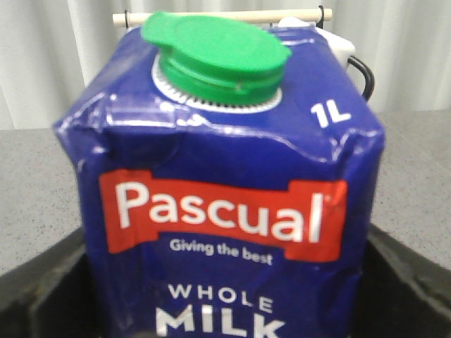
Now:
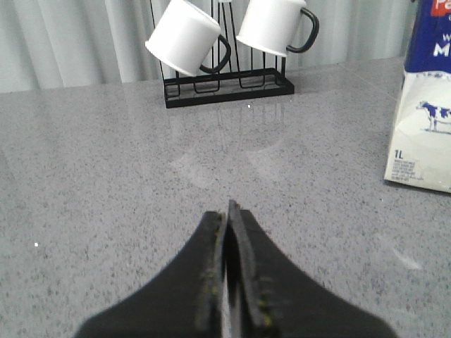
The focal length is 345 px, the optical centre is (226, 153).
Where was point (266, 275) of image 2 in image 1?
on the gripper
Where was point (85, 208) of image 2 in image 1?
out of view
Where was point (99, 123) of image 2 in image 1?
[39, 206]
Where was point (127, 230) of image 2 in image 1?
out of view
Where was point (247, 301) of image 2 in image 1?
on the gripper
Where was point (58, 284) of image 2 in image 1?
out of view
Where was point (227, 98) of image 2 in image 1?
hidden
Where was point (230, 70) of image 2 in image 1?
hidden
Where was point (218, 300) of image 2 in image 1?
on the gripper
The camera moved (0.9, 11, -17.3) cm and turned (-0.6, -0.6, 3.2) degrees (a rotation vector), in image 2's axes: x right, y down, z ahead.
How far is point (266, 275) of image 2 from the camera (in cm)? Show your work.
Match in image 1: it moves with the camera, so can't triangulate
Depth ≈ 7.5 cm
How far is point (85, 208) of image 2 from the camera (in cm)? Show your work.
Match in image 1: out of view, so can't triangulate
Depth ≈ 34.9 cm
